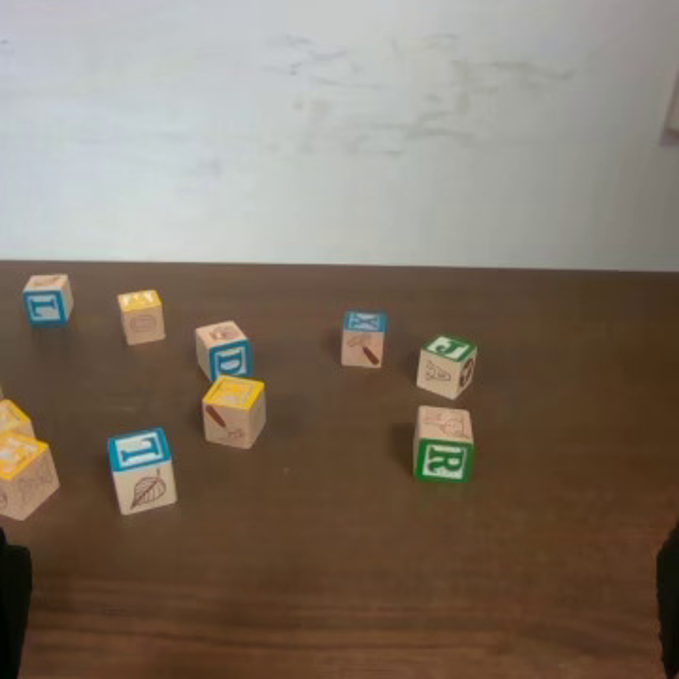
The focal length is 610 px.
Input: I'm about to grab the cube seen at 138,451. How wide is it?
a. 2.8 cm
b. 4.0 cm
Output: a
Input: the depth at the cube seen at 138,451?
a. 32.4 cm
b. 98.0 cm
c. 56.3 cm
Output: a
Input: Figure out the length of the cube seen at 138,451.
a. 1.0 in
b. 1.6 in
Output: b
